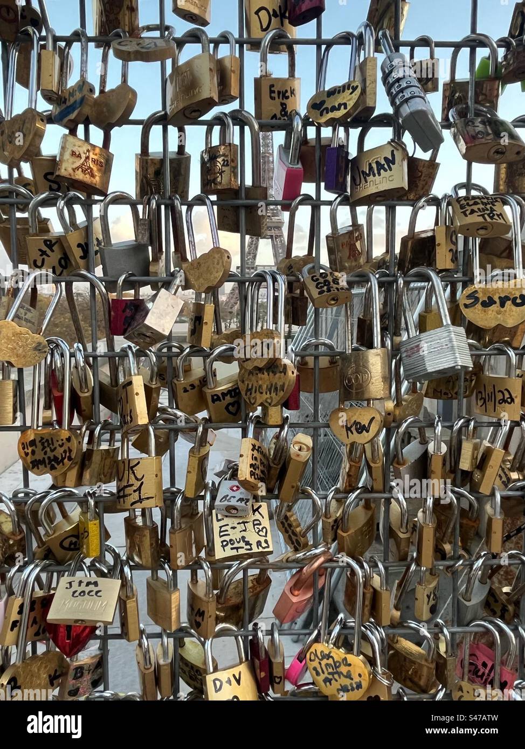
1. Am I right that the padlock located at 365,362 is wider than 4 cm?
no
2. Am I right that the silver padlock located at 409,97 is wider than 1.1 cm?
yes
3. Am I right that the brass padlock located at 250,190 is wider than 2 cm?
yes
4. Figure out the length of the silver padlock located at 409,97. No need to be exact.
around 8 cm
